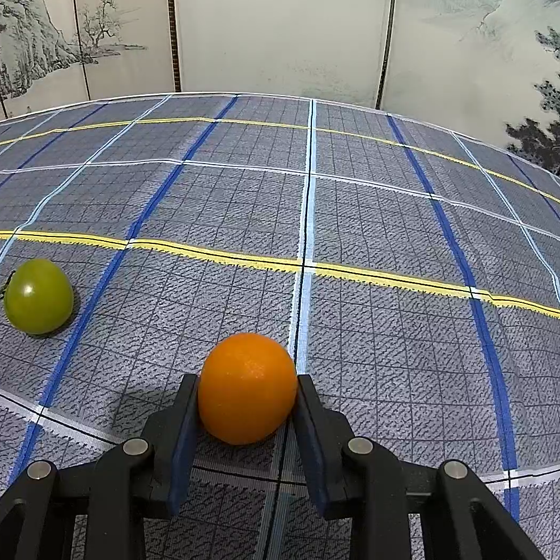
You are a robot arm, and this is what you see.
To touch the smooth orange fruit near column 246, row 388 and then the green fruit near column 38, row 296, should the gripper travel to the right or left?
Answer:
Left
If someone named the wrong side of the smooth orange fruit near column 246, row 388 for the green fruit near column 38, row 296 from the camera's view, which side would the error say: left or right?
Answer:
Right
